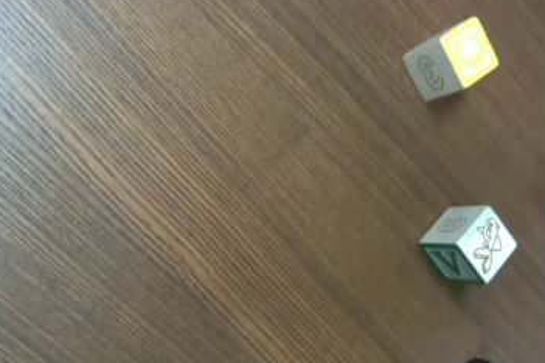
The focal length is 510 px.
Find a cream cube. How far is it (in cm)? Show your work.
Pixel: (469, 244)
Edge pixels: (440, 274), (497, 217)
Apparent span = √((497 - 440)² + (274 - 217)²) = 81 px
Physical span ≈ 4.3 cm
Depth = focal length × physical span / apparent span = 510 × 4.3 / 81 = 27.1 cm
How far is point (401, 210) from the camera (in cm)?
28.2
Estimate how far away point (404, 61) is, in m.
0.29
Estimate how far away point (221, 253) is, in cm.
24.6
